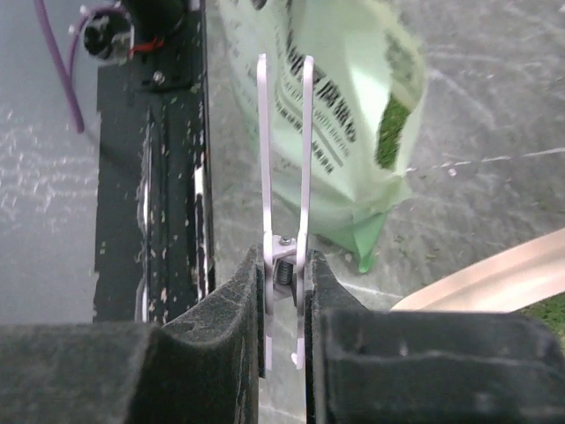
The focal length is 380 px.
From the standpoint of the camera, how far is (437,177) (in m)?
0.388

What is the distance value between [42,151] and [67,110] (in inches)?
2.17

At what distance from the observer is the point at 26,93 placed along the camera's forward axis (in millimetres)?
478

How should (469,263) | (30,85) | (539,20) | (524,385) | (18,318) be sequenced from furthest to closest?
(30,85), (539,20), (18,318), (469,263), (524,385)

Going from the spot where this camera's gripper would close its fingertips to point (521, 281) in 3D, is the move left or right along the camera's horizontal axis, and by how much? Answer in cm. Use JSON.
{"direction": "right", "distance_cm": 15.4}

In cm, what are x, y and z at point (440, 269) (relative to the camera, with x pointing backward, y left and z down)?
(-36.0, -15.3, 5.6)

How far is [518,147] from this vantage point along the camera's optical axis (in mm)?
387

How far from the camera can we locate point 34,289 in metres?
0.401

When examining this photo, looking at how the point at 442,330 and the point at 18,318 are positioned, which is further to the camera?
the point at 18,318

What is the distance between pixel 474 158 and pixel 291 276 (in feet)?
1.092

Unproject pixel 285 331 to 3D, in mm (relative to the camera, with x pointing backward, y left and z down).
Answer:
(-362, -3, 113)

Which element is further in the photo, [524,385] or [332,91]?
[332,91]

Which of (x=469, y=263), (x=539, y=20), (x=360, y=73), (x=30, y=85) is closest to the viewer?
(x=360, y=73)

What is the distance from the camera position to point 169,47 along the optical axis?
18.41 inches

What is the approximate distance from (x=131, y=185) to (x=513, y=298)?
372 mm

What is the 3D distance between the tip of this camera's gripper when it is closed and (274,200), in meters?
0.255

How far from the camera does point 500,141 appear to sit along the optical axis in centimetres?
39.1

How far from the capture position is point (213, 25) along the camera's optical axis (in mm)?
481

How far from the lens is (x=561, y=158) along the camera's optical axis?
377 mm

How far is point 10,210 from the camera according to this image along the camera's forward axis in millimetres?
432

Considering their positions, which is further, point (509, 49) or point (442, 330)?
point (509, 49)

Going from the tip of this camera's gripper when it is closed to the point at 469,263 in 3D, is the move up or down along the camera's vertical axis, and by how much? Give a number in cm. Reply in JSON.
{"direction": "down", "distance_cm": 3.2}

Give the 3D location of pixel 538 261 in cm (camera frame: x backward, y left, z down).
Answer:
(-25.8, -18.1, 3.5)

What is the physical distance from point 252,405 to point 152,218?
0.351 m

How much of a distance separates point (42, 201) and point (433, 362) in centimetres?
48.3

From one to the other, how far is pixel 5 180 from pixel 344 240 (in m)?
0.381

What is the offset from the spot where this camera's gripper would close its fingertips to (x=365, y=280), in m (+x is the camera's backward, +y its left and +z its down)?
(-0.217, -0.076, 0.048)
